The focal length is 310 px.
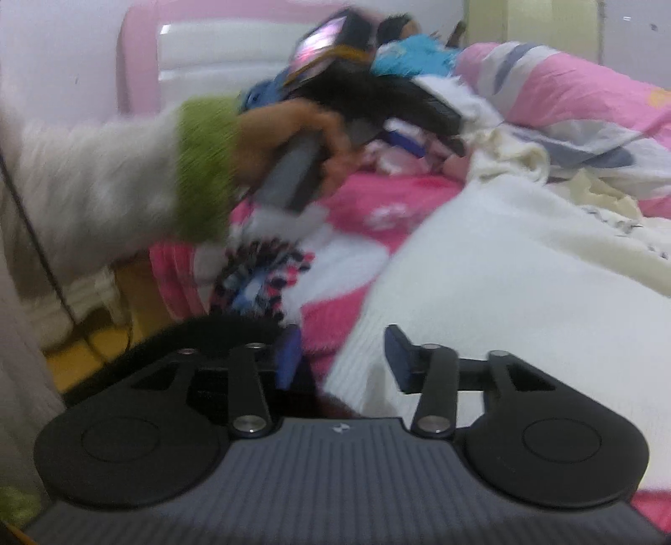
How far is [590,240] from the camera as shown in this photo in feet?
0.855

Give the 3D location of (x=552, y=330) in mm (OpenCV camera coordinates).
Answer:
(147, 48, 181)

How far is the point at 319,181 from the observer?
231mm

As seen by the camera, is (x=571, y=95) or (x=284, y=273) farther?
(x=571, y=95)

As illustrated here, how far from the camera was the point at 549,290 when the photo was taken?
8.47 inches

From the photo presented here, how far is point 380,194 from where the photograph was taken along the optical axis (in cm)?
39.9

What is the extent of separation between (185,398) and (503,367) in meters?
0.083

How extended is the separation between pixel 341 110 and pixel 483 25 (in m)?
2.320

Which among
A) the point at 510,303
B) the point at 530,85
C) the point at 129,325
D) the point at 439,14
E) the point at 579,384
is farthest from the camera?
the point at 439,14

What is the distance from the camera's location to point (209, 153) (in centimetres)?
18.8

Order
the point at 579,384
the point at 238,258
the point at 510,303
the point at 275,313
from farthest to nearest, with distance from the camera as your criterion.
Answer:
1. the point at 238,258
2. the point at 275,313
3. the point at 510,303
4. the point at 579,384

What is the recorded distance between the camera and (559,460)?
0.039 metres

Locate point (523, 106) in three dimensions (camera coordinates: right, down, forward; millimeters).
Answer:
(343, -294, 472)

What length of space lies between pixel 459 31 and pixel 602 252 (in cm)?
137.9

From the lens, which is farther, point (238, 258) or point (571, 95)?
point (571, 95)

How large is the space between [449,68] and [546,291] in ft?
2.883

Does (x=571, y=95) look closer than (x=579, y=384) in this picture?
No

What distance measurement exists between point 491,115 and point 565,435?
1.785 ft

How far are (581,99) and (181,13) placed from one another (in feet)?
4.104

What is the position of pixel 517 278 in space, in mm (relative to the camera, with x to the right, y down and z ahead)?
(142, 14, 227)

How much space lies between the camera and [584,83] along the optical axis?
35.3 cm

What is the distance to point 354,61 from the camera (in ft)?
0.627

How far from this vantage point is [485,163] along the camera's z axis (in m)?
0.404
